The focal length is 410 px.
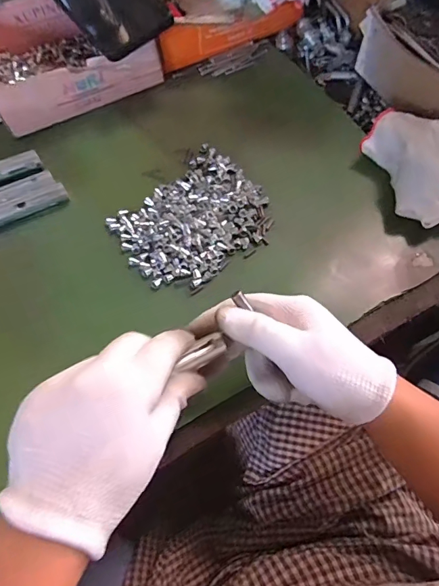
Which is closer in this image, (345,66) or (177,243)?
(177,243)

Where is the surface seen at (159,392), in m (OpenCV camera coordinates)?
(-0.035, 0.059, 0.236)

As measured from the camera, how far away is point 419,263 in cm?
37.1

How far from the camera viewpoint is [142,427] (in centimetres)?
22.3

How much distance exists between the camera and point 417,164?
370mm

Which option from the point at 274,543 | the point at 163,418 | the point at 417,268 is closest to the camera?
the point at 163,418

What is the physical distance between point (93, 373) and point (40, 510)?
7.1 centimetres

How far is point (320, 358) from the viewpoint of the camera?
248mm

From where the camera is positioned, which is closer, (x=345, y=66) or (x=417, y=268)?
(x=417, y=268)

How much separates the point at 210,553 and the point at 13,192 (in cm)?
44.5

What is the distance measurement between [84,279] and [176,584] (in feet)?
1.062

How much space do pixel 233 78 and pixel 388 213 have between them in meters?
0.245

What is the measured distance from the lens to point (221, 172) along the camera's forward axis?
42.1 cm

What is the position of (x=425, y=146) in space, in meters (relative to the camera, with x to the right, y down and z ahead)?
(0.187, -0.131, 0.369)

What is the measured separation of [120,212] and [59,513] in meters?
0.283

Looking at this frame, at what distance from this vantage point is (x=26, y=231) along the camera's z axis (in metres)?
0.408

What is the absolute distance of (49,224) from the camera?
0.411 m

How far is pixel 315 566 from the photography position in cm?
33.6

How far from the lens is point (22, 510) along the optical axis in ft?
0.641

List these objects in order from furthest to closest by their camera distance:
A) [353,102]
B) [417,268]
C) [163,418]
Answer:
[353,102] → [417,268] → [163,418]

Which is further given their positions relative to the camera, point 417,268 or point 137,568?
point 137,568

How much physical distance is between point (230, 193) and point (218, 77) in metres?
0.171

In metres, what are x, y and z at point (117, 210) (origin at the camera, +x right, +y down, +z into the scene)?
(-0.100, -0.080, 0.414)
